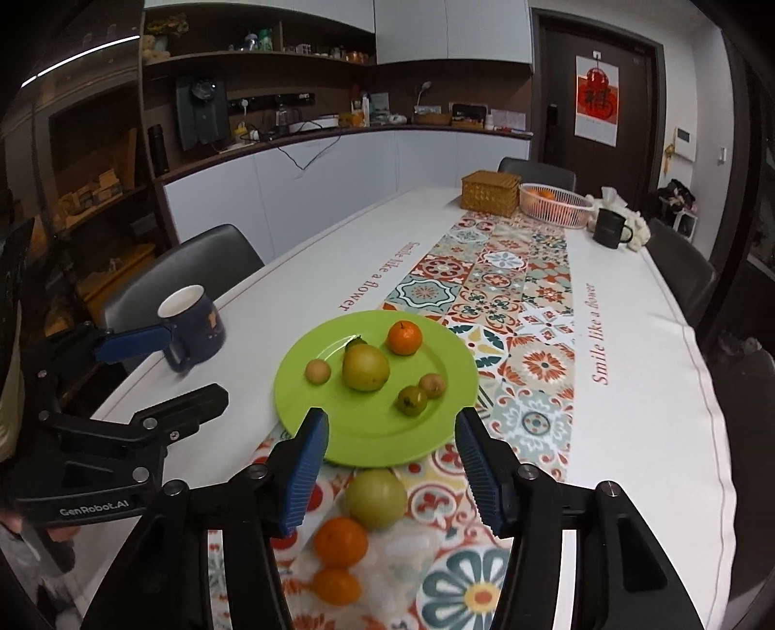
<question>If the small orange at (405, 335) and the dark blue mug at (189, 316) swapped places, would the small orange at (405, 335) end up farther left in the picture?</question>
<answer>yes</answer>
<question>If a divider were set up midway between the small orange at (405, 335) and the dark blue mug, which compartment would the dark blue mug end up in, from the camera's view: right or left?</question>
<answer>left</answer>
